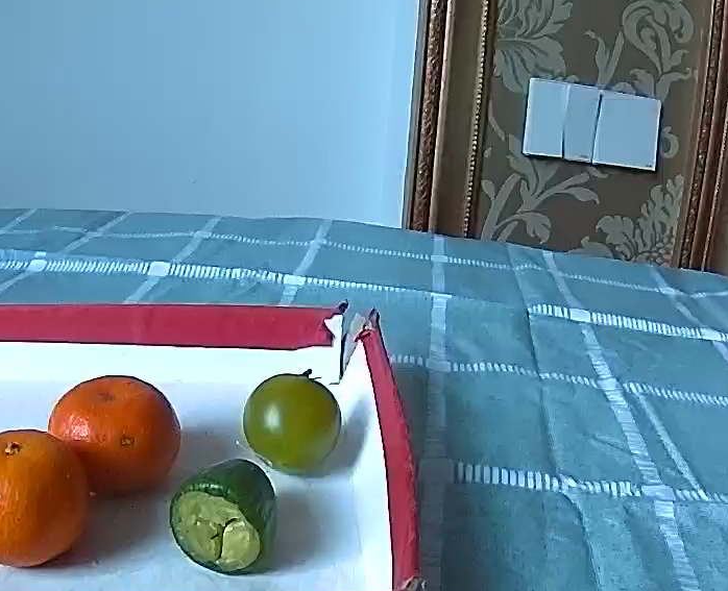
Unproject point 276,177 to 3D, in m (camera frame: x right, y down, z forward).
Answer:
(-0.101, -0.140, 0.909)

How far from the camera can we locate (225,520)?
21.4cm

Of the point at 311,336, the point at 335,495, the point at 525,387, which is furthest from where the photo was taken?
the point at 525,387

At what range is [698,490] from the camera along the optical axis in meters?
0.289

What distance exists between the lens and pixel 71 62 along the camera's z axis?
82.6cm

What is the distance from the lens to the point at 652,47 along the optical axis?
2.820 ft

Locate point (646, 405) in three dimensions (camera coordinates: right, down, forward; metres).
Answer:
(0.138, 0.050, 0.363)

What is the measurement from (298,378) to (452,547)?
0.263 feet

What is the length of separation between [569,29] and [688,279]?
1.221 feet

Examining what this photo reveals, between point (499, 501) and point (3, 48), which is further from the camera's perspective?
point (3, 48)

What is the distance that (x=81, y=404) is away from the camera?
246mm

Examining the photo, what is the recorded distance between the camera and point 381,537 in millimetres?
226

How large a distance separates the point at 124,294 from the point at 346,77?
515 millimetres

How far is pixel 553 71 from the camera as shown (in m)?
0.847

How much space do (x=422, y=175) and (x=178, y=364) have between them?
559 millimetres

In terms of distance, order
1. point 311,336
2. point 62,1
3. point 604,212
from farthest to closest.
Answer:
1. point 604,212
2. point 62,1
3. point 311,336

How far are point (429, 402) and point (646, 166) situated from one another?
2.198ft

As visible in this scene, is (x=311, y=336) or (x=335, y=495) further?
(x=311, y=336)

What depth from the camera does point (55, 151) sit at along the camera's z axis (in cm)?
85.2

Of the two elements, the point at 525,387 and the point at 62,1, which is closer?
the point at 525,387

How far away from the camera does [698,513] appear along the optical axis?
0.271 meters

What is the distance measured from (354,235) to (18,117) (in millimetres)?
475

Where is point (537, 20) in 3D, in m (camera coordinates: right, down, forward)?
(0.192, -0.314, 0.826)
